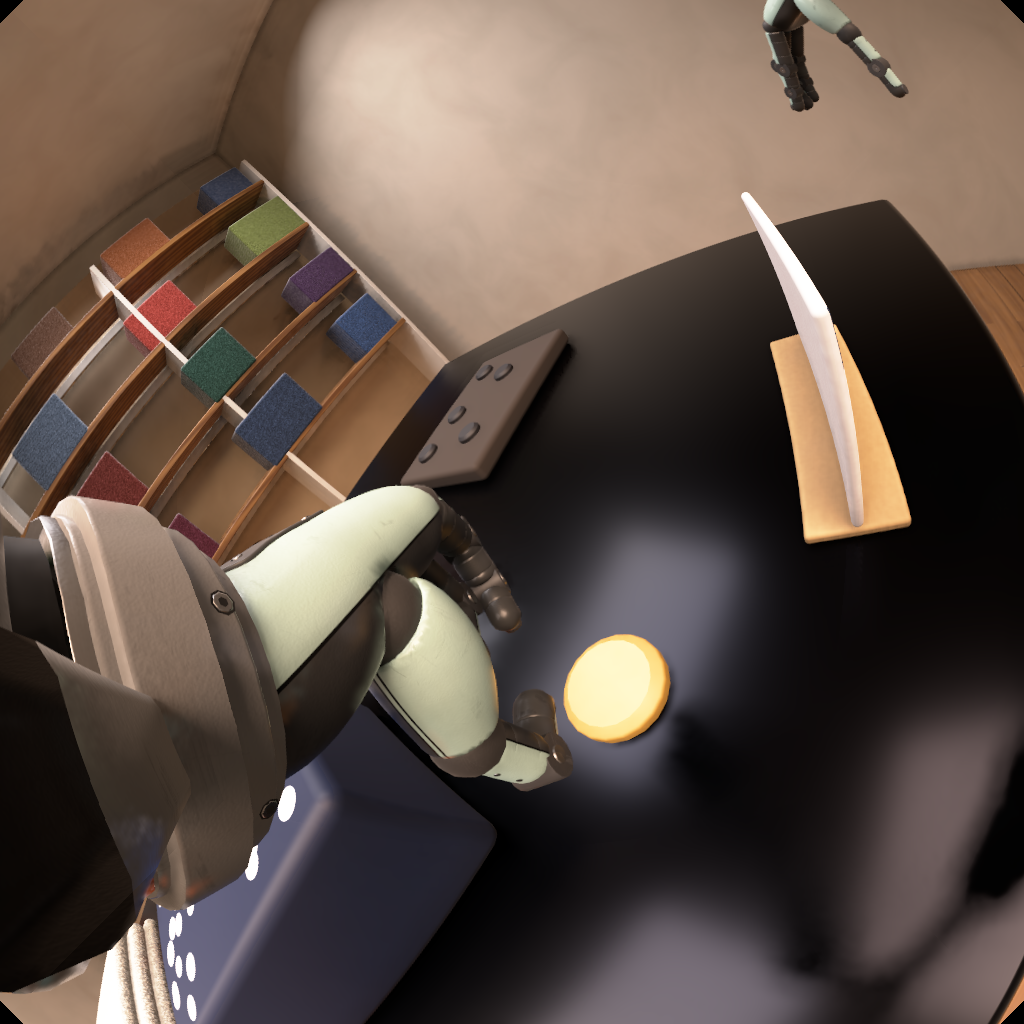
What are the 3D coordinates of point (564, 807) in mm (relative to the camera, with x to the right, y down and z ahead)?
(31, 175, 209)

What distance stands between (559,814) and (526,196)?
2274mm

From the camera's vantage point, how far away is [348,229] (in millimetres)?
2232

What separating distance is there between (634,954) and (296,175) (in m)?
3.339

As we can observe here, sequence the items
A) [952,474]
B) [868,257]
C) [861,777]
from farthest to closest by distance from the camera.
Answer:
[868,257], [952,474], [861,777]

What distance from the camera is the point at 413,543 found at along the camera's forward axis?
4.12 inches

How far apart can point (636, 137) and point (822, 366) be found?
187.9cm

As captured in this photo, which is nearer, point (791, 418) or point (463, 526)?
point (463, 526)

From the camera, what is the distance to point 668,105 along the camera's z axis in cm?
105.0

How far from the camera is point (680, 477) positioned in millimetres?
318

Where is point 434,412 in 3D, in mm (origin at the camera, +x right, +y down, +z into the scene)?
(-163, -209, 870)

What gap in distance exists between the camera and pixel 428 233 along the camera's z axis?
209.1 cm

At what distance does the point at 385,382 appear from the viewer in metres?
2.703

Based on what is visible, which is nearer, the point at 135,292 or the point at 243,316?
the point at 135,292

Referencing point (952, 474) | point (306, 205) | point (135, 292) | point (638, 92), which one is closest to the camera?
point (952, 474)

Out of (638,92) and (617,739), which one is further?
(638,92)

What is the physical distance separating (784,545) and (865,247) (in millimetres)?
419

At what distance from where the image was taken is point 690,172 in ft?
4.172

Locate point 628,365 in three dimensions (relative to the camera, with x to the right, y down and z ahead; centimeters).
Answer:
(13.9, -17.5, 47.7)

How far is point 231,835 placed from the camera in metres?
0.032

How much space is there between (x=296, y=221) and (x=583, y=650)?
109.31 inches

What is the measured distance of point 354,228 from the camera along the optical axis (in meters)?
2.212
